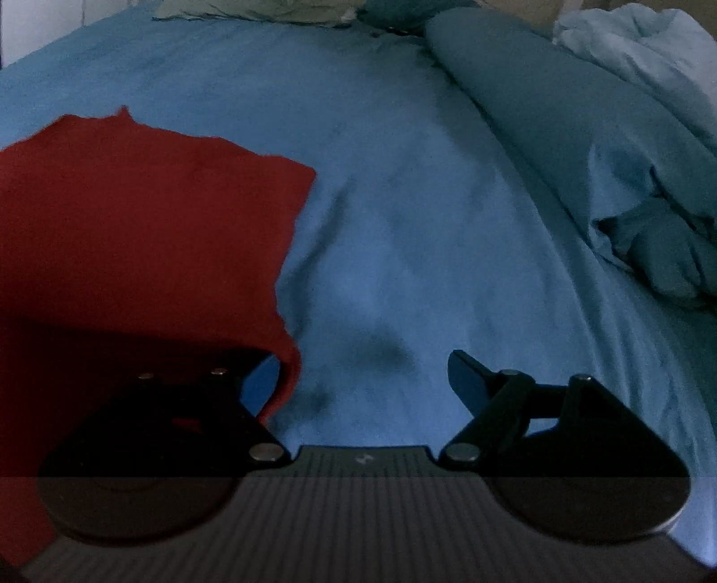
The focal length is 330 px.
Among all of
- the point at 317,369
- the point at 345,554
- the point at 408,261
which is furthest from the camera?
the point at 408,261

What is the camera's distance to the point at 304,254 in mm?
197

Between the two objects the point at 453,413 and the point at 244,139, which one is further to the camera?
the point at 244,139

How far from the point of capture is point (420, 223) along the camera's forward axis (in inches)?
8.82

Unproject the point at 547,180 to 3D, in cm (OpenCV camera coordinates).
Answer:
(19.7, -12.0, 31.4)

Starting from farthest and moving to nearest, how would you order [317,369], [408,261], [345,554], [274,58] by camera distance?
[274,58] → [408,261] → [317,369] → [345,554]

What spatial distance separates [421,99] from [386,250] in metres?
0.343

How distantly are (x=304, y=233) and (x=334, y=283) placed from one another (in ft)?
0.136

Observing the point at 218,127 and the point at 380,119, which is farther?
the point at 380,119

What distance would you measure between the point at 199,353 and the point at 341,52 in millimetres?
643

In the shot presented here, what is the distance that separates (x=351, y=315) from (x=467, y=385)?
0.081 metres

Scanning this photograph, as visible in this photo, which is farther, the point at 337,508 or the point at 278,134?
the point at 278,134

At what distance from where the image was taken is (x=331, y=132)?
0.286m

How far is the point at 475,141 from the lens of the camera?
363 mm

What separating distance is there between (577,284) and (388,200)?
6.32 inches

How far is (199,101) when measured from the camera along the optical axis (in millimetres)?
283

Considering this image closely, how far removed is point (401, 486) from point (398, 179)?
24.0 cm

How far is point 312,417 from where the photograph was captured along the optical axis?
5.70 inches

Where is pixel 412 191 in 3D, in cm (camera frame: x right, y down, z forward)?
(3.6, -7.6, 24.9)

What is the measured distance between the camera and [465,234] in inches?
9.01

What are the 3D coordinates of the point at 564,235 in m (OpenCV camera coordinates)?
(0.180, -0.050, 0.264)

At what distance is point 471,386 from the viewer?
0.368 feet

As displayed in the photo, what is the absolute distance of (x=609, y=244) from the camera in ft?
0.808
